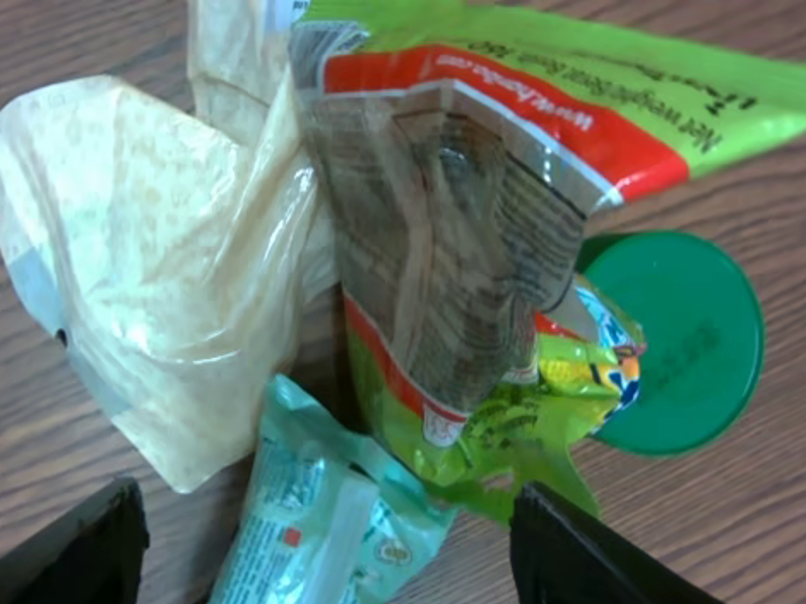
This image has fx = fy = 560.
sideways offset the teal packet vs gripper left by 0.005 m
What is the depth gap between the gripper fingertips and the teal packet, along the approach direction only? 0.052 m
